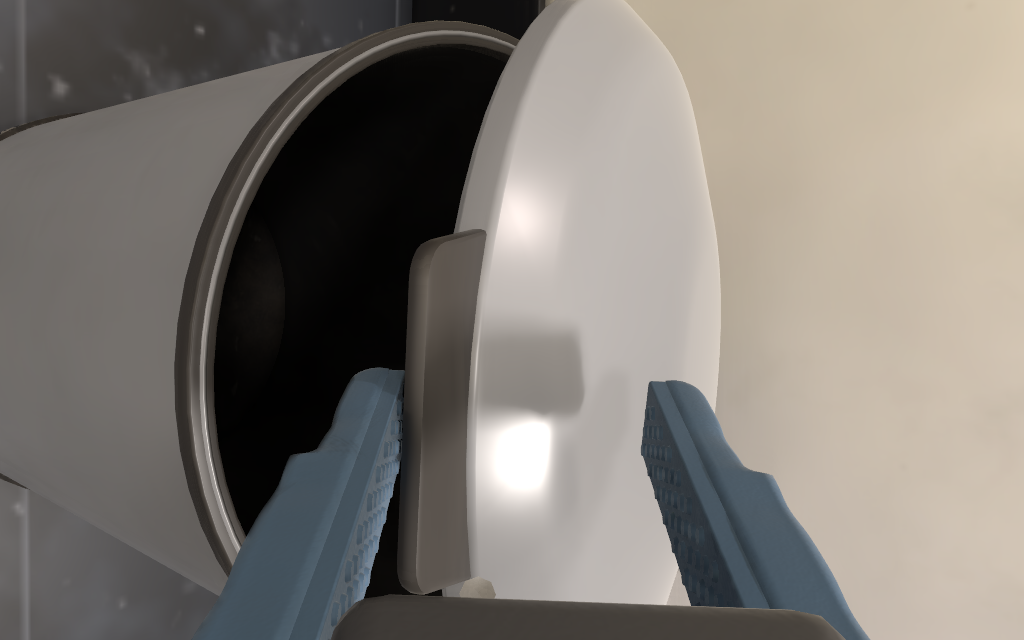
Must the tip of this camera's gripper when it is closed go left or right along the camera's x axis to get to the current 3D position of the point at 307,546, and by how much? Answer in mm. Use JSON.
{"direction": "left", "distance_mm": 30}

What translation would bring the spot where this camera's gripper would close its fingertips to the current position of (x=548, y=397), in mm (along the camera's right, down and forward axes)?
(5, -2, 8)

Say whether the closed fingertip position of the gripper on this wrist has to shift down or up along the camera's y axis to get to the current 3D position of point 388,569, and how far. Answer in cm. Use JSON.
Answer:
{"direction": "down", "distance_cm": 10.3}

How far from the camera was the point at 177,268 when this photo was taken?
229 millimetres

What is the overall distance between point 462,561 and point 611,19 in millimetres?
154

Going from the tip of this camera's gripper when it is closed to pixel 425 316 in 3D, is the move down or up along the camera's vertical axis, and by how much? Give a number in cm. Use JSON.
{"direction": "up", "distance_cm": 2.0}

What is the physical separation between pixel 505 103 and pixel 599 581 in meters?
0.121

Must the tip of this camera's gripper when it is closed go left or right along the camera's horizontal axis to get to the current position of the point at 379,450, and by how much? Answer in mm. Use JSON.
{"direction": "left", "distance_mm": 25}

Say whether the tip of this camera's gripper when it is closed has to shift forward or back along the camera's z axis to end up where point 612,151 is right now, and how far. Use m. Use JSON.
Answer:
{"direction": "forward", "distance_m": 0.030}

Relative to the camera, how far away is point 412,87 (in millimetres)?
364

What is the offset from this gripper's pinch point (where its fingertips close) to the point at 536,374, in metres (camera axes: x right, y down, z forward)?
(0.003, -0.007, 0.006)

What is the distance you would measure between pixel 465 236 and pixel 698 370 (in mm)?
119

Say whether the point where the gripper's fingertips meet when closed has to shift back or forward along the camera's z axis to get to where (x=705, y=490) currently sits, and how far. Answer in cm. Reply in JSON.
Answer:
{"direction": "back", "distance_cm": 4.4}

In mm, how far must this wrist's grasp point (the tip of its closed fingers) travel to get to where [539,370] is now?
11

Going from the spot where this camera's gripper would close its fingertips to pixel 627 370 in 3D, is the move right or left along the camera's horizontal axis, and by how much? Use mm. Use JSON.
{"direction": "right", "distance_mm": 26}

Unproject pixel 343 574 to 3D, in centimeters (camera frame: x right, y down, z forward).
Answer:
(-2.2, 3.3, 10.3)

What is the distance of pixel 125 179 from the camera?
277 mm

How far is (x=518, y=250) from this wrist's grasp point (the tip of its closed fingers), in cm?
3.5

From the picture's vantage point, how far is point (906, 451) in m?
0.463

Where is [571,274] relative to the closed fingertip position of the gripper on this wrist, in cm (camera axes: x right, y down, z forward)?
(1.1, -3.0, 1.2)
